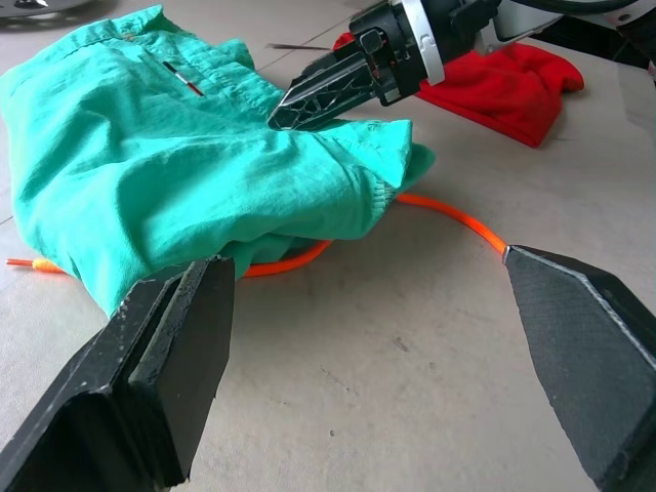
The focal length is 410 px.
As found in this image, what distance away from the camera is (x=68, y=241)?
16.3cm

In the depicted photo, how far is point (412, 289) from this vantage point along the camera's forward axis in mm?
221

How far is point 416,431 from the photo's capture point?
0.546 ft

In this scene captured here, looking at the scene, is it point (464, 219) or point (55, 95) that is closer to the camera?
point (55, 95)

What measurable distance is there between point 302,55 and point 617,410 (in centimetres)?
43.9

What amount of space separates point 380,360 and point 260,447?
65 mm

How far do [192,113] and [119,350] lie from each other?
209mm

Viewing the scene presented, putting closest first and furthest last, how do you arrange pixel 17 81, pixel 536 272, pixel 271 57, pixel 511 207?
pixel 536 272
pixel 17 81
pixel 511 207
pixel 271 57

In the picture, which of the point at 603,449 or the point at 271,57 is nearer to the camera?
the point at 603,449

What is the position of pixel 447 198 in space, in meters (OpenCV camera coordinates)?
(0.083, -0.032, 0.283)

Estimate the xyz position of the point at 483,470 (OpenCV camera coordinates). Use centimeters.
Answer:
(6.1, 9.0, 15.8)

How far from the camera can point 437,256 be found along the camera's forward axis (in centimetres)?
24.1

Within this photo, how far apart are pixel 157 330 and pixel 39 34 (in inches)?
17.12

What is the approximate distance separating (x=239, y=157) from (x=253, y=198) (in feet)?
0.10

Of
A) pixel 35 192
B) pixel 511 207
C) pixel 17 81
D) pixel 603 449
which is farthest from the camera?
pixel 511 207

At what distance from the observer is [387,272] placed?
0.23m

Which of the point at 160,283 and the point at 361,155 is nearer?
the point at 160,283

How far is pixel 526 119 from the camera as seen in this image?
1.159 ft

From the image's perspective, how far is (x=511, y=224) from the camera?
0.27 metres

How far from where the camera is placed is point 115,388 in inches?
2.18

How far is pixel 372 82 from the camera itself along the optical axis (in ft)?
0.80

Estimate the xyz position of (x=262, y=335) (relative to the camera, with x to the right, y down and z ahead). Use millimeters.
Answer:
(-31, 43, 190)

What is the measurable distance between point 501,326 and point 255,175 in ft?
0.48
